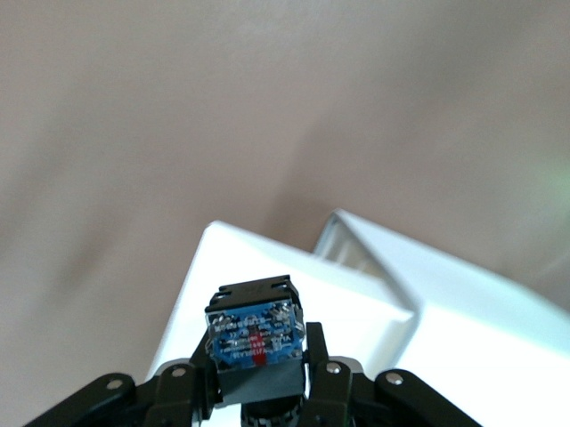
The camera is separated from the drawer at column 356, row 294 by 245 millimetres.
Of the blue label at column 254, row 343 and the spot at pixel column 44, row 59, the one sitting further away is the spot at pixel column 44, row 59.
Between the spot at pixel column 34, row 92 and the spot at pixel column 421, row 311, the nearer to the camera turns out to be the spot at pixel column 421, row 311.
